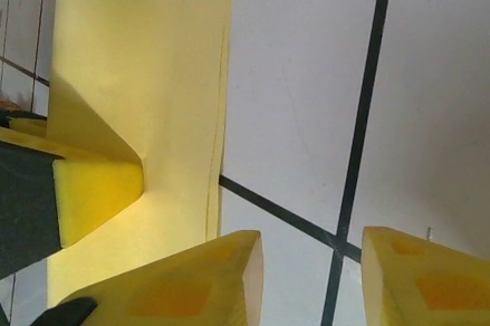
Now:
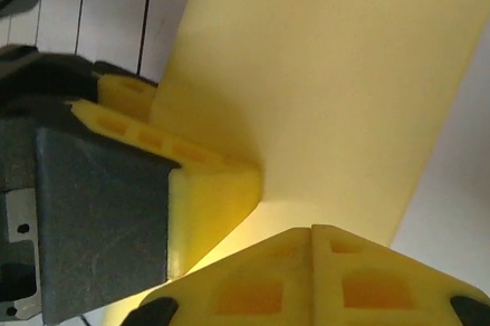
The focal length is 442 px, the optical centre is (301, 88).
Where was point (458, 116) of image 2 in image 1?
[320, 12]
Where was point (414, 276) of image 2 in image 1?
on the gripper
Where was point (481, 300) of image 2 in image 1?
on the gripper
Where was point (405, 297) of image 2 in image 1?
on the gripper
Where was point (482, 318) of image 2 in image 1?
on the gripper
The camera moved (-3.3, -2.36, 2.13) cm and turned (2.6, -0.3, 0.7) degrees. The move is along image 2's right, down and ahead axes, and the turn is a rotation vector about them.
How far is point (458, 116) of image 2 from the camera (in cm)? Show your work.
Match in image 1: (320, 12)
Lens distortion: small
With the camera's turn undone = (320, 12) rotated by (-2.6, 0.3, -0.7) degrees = (321, 32)
Shift in x = 321 - 458 = -137 px
Pixels from centre = 321 - 301 = 20 px
Depth = (focal length * move right - pixels from centre * move ahead) / shift = (442 * (-3.3) - 20 * 2.13) / (-137) = (-1458.6 - 42.6) / (-137) = -1501.2 / (-137) = 11.0 cm
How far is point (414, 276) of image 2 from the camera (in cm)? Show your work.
Match in image 1: it moves with the camera, so can't triangulate
Depth: about 6.8 cm
